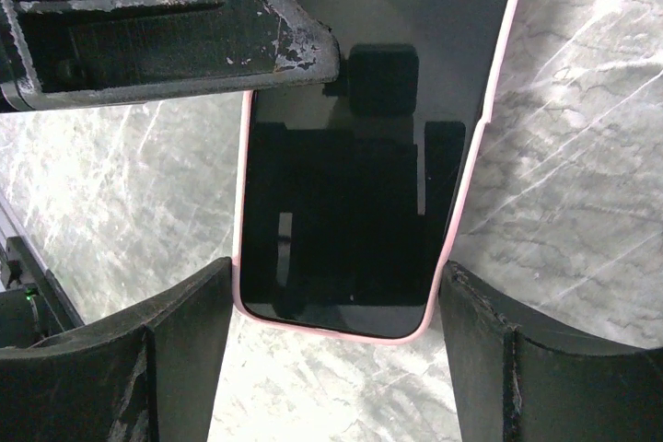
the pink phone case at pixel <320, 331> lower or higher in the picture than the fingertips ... lower
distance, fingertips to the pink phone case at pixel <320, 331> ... 2.4 cm
